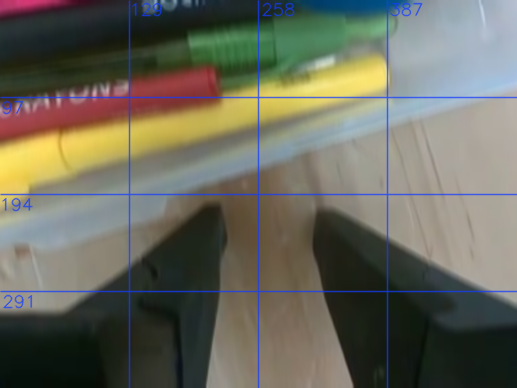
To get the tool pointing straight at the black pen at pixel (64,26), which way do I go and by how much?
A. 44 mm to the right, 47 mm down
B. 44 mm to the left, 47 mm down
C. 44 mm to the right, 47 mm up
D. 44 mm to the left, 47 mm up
D. 44 mm to the left, 47 mm up
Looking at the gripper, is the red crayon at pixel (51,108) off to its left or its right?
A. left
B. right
A. left
